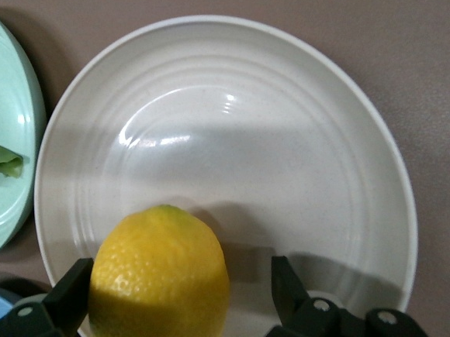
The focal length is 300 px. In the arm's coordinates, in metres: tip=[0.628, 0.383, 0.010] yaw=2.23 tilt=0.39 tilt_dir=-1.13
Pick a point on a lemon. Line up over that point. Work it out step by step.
Lemon: at (160, 276)
Spot straight below the gripper: (183, 261)
Offset right in the picture: about 0.011 m (measured parallel to the ground, though from here the point appears left of the landing spot)
Offset up in the picture: about 0.012 m (measured parallel to the ground, though from here the point appears below the landing spot)
Picture right, in the arm's axes = (cos(yaw), sin(yaw)) = (cos(2.23), sin(2.23)) = (-0.612, 0.790)
Picture up, in the arm's axes = (-sin(yaw), cos(yaw)) = (-0.790, -0.612)
Move = offset right * picture right + offset up * picture up = 0.011 * (-0.612, 0.790) + 0.012 * (-0.790, -0.612) = (-0.016, 0.001) m
Target = tip + move = (0.628, 0.383) + (-0.016, 0.001) = (0.612, 0.384) m
Length of the move = sqrt((-0.016)^2 + 0.001^2) = 0.016 m
Lined up to begin with (within 0.02 m)? 0.016 < 0.02, so yes
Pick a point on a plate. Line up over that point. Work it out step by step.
Plate: at (264, 159)
Spot straight below the gripper: (183, 261)
Offset right in the picture: about 0.042 m
Offset up in the picture: about 0.056 m
Picture right, in the arm's axes = (cos(yaw), sin(yaw)) = (cos(2.23), sin(2.23)) = (-0.612, 0.790)
Picture up, in the arm's axes = (-sin(yaw), cos(yaw)) = (-0.790, -0.612)
Move = offset right * picture right + offset up * picture up = 0.042 * (-0.612, 0.790) + 0.056 * (-0.790, -0.612) = (-0.070, -0.001) m
Target = tip + move = (0.628, 0.383) + (-0.070, -0.001) = (0.558, 0.382) m
Length of the move = sqrt((-0.070)^2 + (-0.001)^2) = 0.070 m
Lined up to begin with (within 0.02 m)? 0.070 >= 0.02, so no
